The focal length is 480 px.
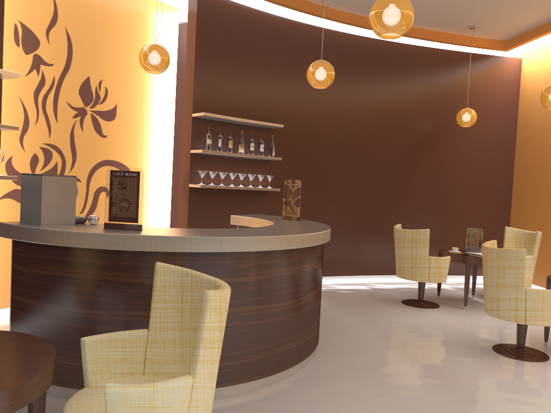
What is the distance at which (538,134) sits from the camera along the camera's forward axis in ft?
24.8

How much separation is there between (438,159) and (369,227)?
1.63 m

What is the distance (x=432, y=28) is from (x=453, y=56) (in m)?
0.70

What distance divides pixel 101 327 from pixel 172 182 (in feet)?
14.7

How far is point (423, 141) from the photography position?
25.4 feet

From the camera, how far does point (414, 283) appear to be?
25.0ft

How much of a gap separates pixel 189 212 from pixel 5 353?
3.98 metres

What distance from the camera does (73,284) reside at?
3008 mm

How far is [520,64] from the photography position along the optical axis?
26.4 ft

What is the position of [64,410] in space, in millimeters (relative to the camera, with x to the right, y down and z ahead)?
(-882, 851, 1993)

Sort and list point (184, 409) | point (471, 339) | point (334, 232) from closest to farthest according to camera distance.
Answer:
1. point (184, 409)
2. point (471, 339)
3. point (334, 232)

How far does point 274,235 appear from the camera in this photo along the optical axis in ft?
10.7

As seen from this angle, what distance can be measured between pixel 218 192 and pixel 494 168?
4.81 metres

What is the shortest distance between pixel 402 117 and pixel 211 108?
3.23 metres

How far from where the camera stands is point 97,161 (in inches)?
227

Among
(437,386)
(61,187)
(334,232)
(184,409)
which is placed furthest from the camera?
(334,232)

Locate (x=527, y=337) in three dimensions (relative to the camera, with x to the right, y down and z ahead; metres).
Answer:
(2.63, 1.37, 4.98)

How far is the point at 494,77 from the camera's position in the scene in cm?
796

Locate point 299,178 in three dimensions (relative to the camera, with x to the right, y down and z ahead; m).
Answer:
(0.35, -0.41, 6.97)

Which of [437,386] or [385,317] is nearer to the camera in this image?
[437,386]

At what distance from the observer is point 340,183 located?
23.9ft

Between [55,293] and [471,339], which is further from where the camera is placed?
[471,339]

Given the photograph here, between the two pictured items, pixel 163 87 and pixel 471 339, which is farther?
pixel 163 87
